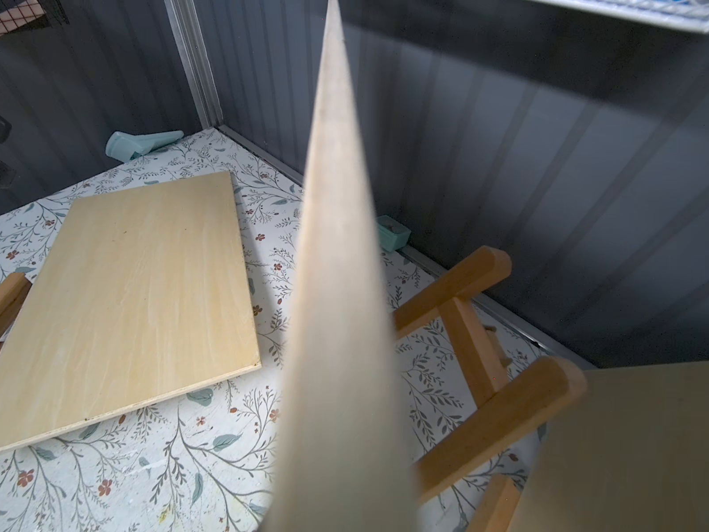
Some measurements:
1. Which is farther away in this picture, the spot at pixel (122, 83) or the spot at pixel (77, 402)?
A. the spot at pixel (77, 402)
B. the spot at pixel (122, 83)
B
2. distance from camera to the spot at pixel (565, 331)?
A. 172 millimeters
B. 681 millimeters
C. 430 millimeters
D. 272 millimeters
C
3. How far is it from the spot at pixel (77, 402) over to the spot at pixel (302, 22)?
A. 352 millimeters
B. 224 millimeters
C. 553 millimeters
C
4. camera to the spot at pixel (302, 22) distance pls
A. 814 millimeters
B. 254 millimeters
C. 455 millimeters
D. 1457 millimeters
C
